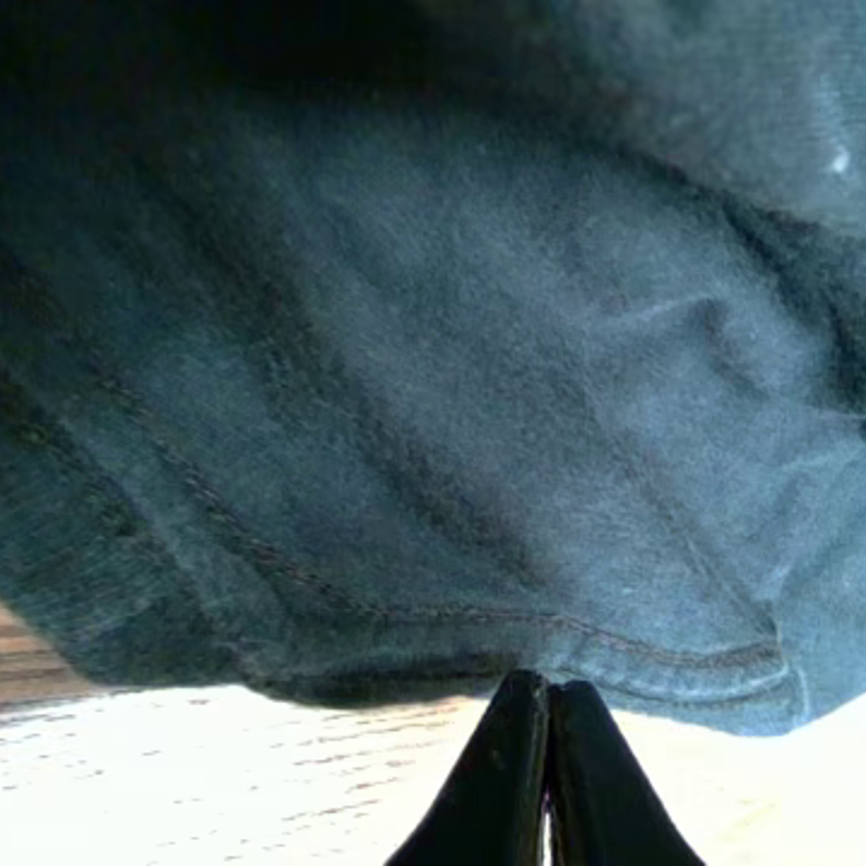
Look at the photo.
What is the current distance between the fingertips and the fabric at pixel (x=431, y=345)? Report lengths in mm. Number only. 46
